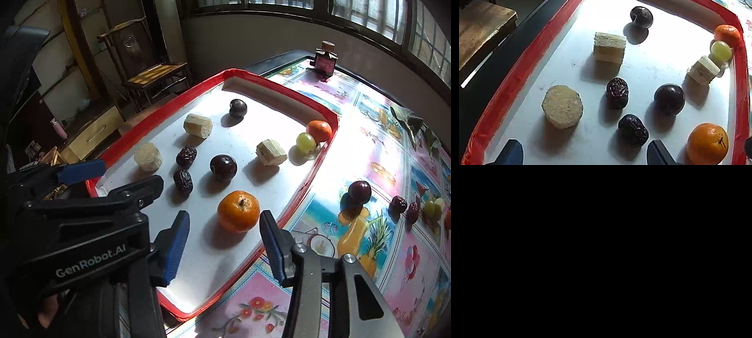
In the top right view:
Input: Check whether the round pale cake @ x=562, y=106 measures more than 0.59 inches from side to side. Reply YES or NO.
Output: YES
